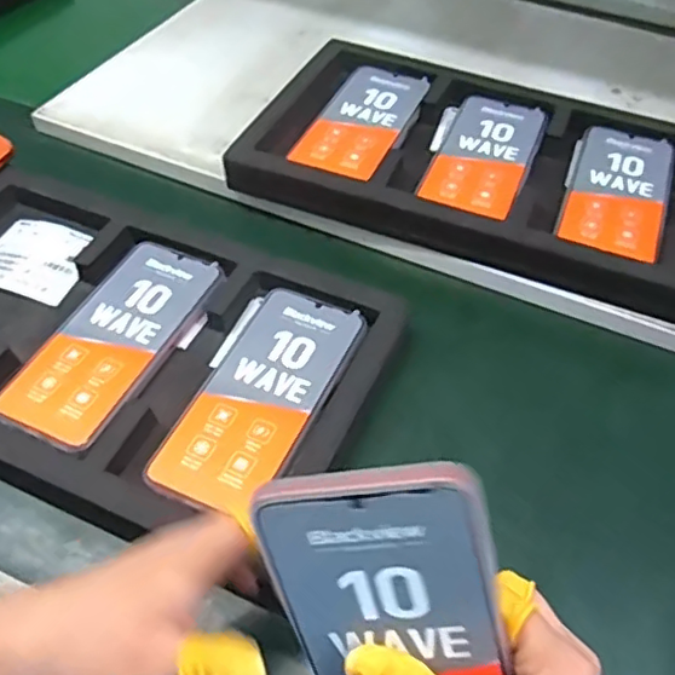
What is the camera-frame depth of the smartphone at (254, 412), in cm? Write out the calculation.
Edges: (327, 304), (189, 503)
Actual size across the view ≈ 16.1 cm
Apparent size = √((327 − 189)² + (503 − 304)²) = 242 px
Focal length ≈ 690 px
Depth = focal length × actual size ÷ apparent size = 690 × 16.1 ÷ 242 = 45.9 cm
